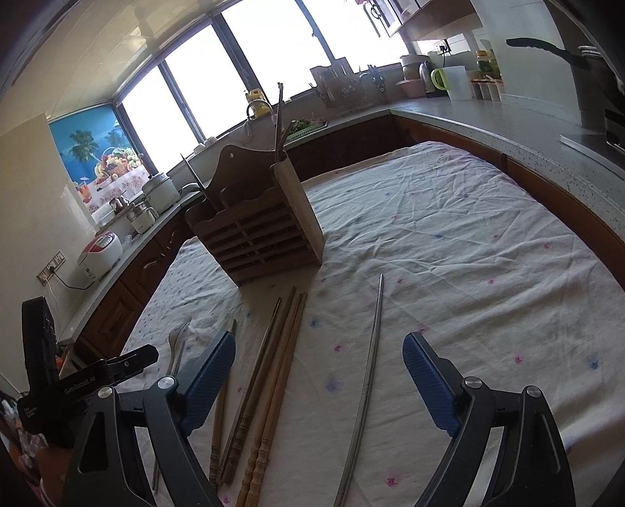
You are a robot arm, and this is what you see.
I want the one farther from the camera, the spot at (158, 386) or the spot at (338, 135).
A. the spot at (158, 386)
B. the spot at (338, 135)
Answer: B.
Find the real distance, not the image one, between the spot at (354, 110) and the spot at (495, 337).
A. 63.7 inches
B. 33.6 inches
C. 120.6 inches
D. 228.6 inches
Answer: A.
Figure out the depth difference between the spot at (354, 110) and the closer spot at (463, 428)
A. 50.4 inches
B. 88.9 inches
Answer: A.
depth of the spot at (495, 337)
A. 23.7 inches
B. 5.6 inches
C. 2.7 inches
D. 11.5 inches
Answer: B.
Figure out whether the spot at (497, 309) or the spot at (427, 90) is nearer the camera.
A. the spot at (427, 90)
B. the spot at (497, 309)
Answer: B.
